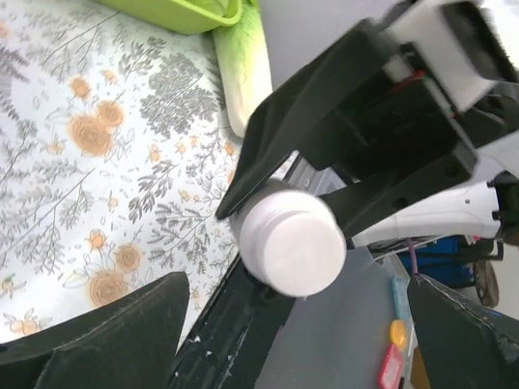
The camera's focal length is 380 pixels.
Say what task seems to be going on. gripping a rounded white object
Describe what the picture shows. A black gripper holds a rounded white object near the edge of a table with a floral cloth, with a pale green vegetable-like item and part of a green container at the top.
how far till the fingertips are even with the spot seen at (290, 242)
(Unit: cm) 2.4 centimeters forward.
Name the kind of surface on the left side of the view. a table with a floral-patterned cloth
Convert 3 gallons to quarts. 12 quarts
